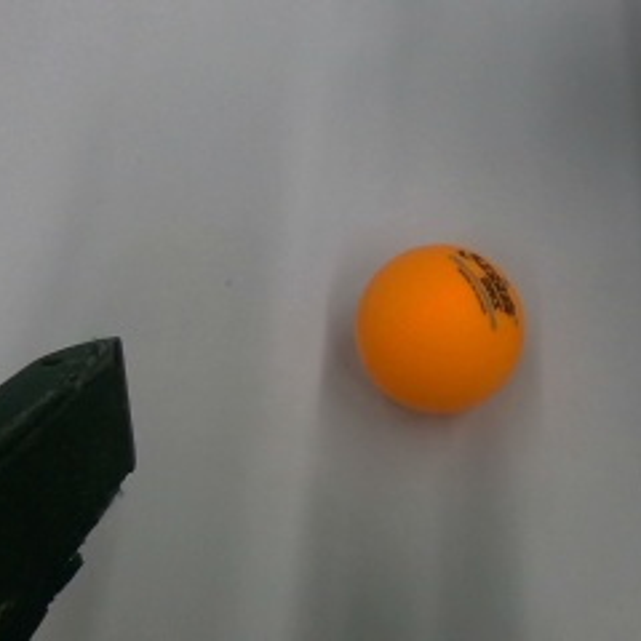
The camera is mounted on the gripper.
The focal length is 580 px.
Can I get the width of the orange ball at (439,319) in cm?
about 3.7 centimetres
